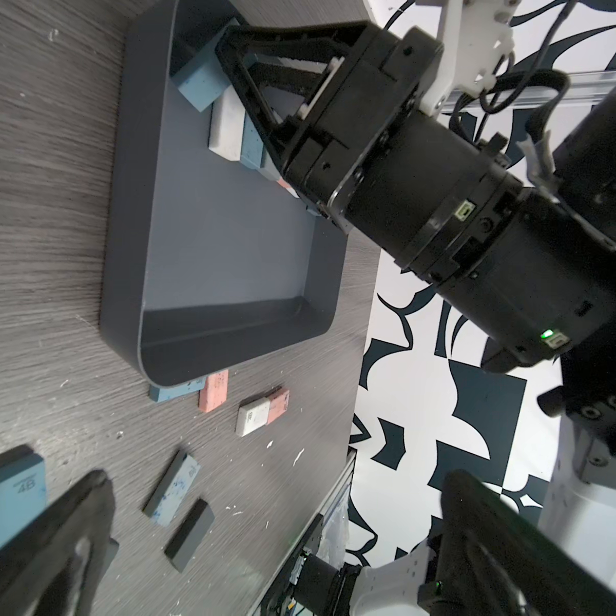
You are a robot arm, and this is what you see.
Operator: how should the end effector move to reach the light blue eraser at 201,82, relative to itself
Robot: Reaching the light blue eraser at 201,82 means the fingers travel 39 millimeters left, 101 millimeters up and 161 millimeters forward.
Operator: I'm trying to aim at the dark grey eraser at 195,527 — tell me the sideways and up/down shift.
Robot: Aiming the tool tip at the dark grey eraser at 195,527 without moving forward requires 62 millimeters left and 199 millimeters down.
Operator: How much does the wrist need to advance for the fingertips to be even with the white eraser at 253,414?
Robot: Only counting the approach direction, the white eraser at 253,414 is forward of the fingertip plane by 189 millimeters.
Operator: From the wrist camera, does the white eraser at 253,414 show up left or right of the gripper?
Robot: With the gripper as reference, the white eraser at 253,414 sits to the left.
Operator: What is the depth gap between the gripper fingertips and the dark grey eraser at 195,527, along the approach direction only?
Robot: In the pointing direction, the distance still to close between the jaws and the dark grey eraser at 195,527 is 110 millimeters.
